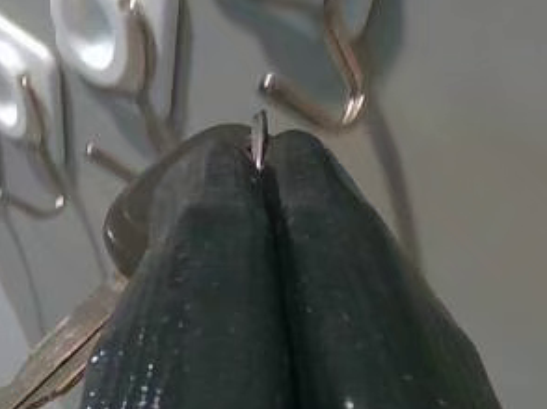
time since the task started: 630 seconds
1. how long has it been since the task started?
630 seconds
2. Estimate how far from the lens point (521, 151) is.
0.122 m
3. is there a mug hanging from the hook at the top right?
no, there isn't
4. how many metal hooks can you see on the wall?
there are three metal hooks.
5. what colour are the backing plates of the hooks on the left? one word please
white
